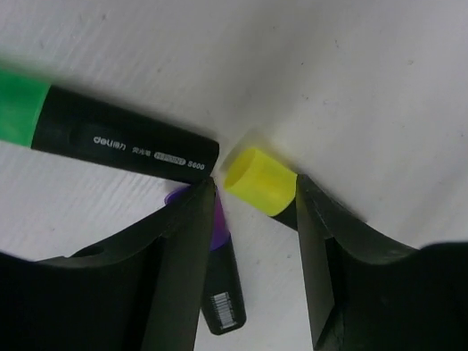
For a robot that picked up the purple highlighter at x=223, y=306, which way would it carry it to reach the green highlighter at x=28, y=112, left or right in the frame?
left

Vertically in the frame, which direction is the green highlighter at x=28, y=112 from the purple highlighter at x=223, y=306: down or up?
up

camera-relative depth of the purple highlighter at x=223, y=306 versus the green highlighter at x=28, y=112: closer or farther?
farther

